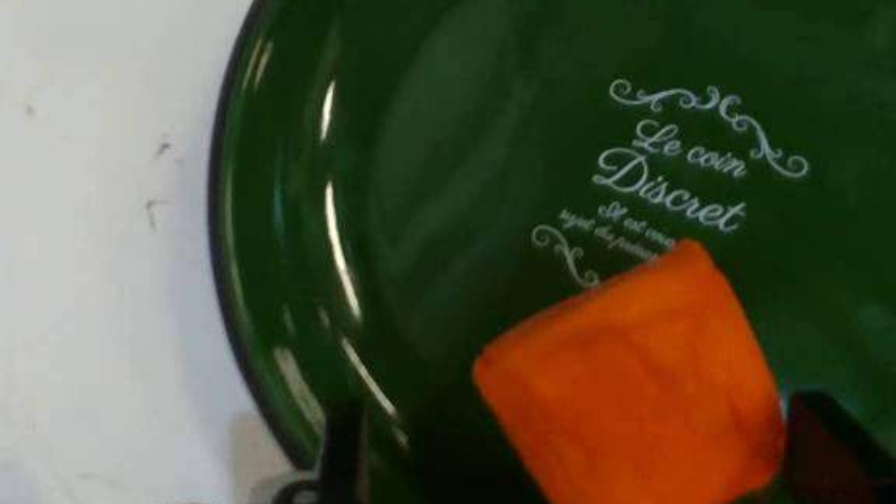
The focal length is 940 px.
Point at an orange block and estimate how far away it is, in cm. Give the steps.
Position in the image: (632, 395)
Endpoints: (524, 464), (757, 346)
Size in pixels = √((757 - 524)² + (464 - 346)²) = 261 px
True size ≈ 5.5 cm
Depth = focal length · true size / size in pixels = 940 · 5.5 / 261 = 19.8 cm
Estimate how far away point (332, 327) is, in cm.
25.4
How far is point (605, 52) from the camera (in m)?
0.256
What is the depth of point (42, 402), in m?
0.278
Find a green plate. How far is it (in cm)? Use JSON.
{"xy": [500, 89], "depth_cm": 26.0}
